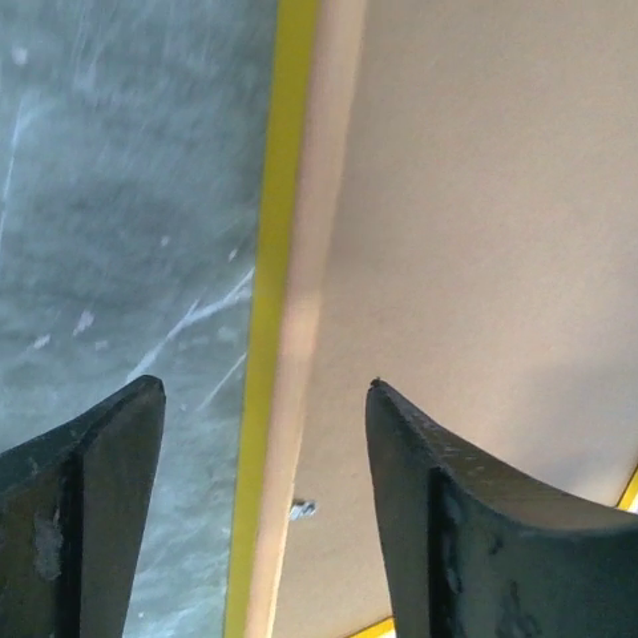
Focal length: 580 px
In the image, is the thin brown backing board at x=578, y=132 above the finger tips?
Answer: Yes.
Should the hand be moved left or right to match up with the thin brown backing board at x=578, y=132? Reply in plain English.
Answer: Right, judging by the image.
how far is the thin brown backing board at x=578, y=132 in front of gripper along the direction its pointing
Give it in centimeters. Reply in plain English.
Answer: The thin brown backing board at x=578, y=132 is 12.8 cm ahead.
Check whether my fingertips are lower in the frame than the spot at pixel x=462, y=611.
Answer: No.
